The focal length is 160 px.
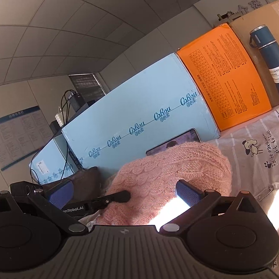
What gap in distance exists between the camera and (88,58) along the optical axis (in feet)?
10.153

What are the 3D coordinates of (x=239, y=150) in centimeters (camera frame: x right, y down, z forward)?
(18.5, 1.9, 25.3)

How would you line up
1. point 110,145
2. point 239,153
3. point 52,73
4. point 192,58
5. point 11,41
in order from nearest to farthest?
point 239,153 < point 192,58 < point 110,145 < point 11,41 < point 52,73

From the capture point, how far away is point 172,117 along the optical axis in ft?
1.390

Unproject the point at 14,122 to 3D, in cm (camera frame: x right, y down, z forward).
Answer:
(-188.2, -27.6, 189.1)

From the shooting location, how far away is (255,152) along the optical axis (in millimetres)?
218

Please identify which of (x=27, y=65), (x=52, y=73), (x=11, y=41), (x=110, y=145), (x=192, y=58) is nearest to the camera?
(x=192, y=58)

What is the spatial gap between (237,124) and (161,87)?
9.91 inches

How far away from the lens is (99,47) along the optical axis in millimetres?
2919

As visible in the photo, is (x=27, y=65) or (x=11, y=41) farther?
(x=27, y=65)

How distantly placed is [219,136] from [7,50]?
2415mm

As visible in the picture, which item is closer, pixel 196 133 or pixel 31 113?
pixel 196 133

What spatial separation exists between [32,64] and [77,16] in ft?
3.620

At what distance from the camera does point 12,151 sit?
1741mm

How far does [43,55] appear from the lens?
6.587 ft

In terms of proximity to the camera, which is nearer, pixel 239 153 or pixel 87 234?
pixel 87 234

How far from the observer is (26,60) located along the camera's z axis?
180.6 centimetres

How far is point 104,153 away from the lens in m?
0.501

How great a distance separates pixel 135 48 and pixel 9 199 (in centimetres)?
428.4

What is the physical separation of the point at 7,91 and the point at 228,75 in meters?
2.897

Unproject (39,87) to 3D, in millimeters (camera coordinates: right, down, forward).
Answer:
(-1851, -992, 2475)

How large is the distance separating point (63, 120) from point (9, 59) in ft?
6.644

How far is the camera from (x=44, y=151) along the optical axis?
2.093 ft
